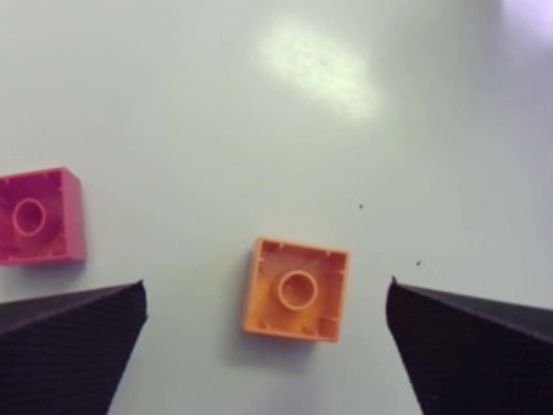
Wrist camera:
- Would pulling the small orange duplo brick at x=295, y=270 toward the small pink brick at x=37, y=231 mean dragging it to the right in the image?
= no
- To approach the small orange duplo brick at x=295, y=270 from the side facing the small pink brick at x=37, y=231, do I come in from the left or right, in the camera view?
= left
